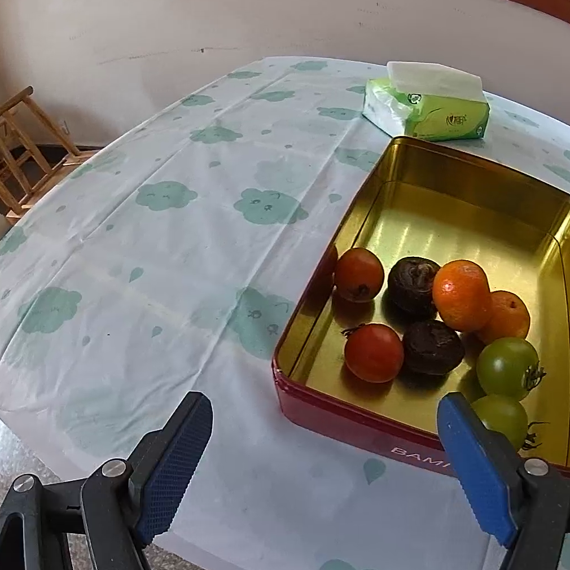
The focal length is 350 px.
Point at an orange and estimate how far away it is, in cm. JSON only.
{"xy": [463, 301], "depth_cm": 17.1}
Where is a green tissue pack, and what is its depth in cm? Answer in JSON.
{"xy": [412, 102], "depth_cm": 33.1}
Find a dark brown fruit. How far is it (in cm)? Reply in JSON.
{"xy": [434, 349], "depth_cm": 17.8}
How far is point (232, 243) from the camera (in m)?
0.254
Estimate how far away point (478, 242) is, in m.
0.263
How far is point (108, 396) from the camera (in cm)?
17.7
